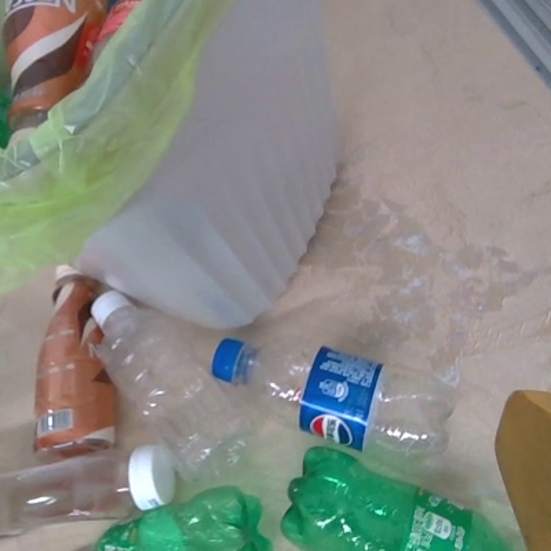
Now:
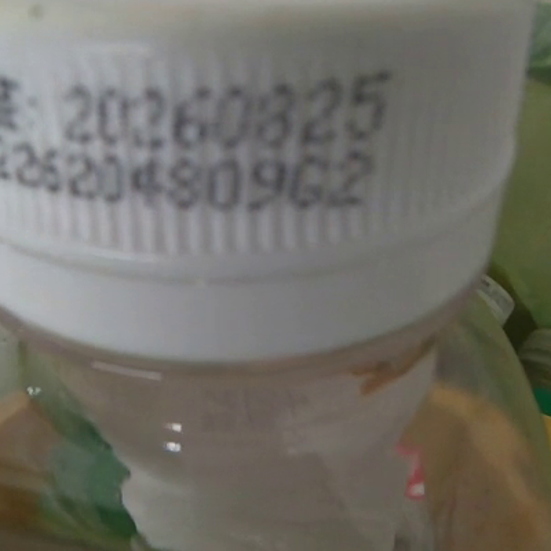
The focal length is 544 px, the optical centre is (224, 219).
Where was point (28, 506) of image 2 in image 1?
on the gripper
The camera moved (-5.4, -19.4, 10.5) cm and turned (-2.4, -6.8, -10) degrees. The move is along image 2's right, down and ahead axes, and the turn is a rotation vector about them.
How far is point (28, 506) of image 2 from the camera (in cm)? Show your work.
In image 1: it moves with the camera, so can't triangulate
Depth by eye ~ 6.0 cm
